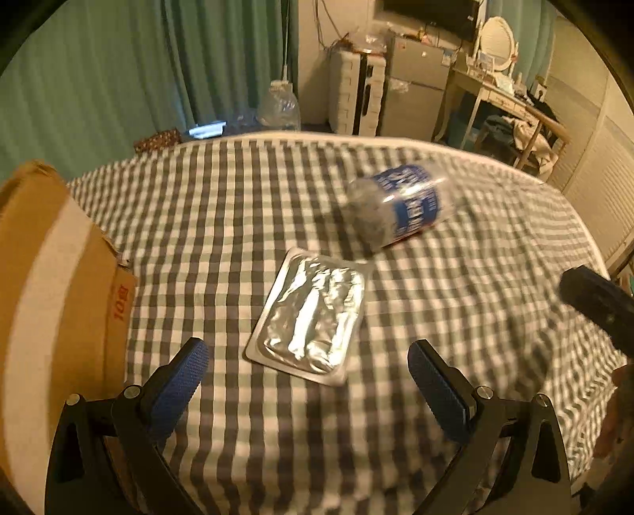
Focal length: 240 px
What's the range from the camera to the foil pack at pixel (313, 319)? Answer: 6.5 inches.
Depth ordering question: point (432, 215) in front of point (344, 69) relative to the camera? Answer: Yes.
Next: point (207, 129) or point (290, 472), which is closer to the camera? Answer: Point (290, 472).
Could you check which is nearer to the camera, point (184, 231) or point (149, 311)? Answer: Point (149, 311).
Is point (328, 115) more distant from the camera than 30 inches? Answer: Yes.
